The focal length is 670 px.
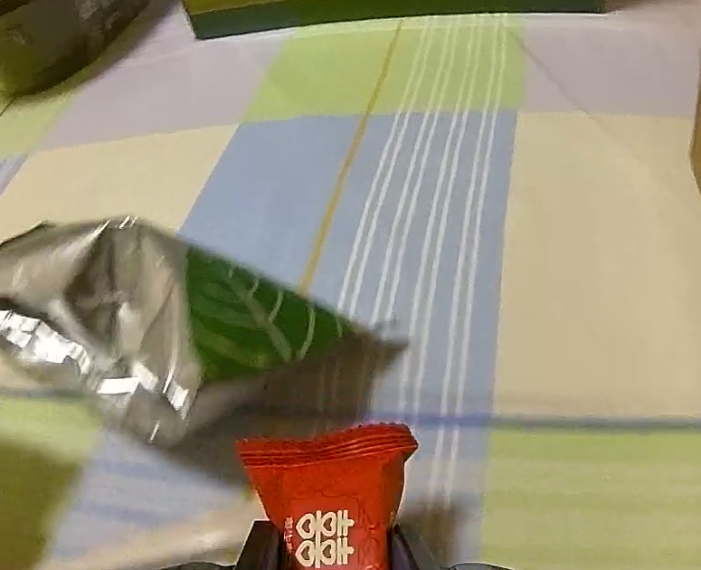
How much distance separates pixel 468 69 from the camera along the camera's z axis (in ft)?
1.186

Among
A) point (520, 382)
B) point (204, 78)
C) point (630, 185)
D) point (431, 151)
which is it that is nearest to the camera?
point (520, 382)

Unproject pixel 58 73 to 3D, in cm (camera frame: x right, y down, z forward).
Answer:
(-21.3, -16.3, 45.5)

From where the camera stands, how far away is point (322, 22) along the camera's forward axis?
42.7cm

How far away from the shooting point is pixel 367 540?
0.133 metres

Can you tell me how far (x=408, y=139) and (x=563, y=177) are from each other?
79 mm

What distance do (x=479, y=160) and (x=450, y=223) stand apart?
4.3 cm

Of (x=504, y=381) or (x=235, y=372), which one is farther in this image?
(x=504, y=381)

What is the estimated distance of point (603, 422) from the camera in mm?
208

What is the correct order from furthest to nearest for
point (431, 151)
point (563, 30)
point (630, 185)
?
1. point (563, 30)
2. point (431, 151)
3. point (630, 185)

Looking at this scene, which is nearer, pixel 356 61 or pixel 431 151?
pixel 431 151

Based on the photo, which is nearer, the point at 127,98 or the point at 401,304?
the point at 401,304

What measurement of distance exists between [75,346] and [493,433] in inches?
5.85

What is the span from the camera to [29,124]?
42.7cm

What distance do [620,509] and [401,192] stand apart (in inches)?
6.61

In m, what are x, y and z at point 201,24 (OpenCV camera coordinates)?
(-0.101, -0.182, 0.439)

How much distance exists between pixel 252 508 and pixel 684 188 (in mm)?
223

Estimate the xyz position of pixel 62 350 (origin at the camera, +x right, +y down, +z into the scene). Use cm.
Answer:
(-10.5, 2.2, 23.1)

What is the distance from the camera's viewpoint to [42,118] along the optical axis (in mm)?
428

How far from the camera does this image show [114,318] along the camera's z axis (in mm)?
226

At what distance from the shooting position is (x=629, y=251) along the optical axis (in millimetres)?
254

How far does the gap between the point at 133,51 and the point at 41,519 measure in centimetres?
36.2

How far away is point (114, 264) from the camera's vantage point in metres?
0.232
